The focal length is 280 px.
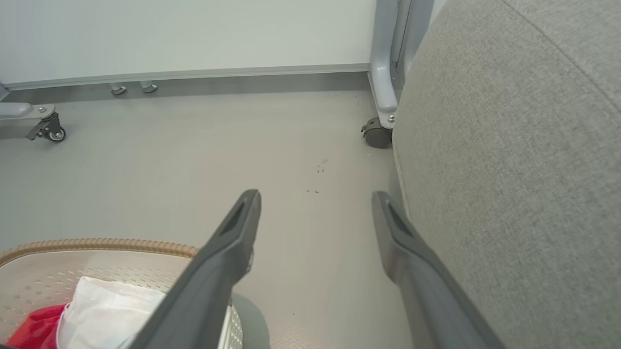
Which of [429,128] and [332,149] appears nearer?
[429,128]

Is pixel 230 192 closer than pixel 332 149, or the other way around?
pixel 230 192

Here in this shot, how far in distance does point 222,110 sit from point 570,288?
663 mm

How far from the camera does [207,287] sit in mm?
67

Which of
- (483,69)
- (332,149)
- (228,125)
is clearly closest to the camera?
(483,69)

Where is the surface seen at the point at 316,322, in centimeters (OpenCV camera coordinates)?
(0.8, 19.4, 36.1)

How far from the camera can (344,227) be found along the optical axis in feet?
1.466

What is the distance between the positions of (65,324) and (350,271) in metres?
0.358

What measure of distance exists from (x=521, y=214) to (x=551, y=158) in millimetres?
32

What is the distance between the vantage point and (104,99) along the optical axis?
72.0 cm

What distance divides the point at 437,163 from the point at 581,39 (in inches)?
4.74

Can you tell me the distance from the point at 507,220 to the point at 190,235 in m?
0.436

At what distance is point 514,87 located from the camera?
17.4 centimetres

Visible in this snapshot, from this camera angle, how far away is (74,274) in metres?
0.315

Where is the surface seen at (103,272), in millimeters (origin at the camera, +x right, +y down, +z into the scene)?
(-248, 118, 320)

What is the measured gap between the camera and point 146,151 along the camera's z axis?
585 millimetres

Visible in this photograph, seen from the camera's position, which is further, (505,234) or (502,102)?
(502,102)

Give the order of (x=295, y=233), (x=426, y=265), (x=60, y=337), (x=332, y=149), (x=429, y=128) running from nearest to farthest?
(x=426, y=265) → (x=429, y=128) → (x=60, y=337) → (x=295, y=233) → (x=332, y=149)

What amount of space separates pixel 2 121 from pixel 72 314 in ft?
1.836

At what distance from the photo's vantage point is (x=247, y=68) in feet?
2.073

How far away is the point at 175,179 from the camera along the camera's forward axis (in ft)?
1.742

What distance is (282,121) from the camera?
620mm

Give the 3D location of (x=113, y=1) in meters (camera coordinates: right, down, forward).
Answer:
(-0.387, -0.340, 0.521)
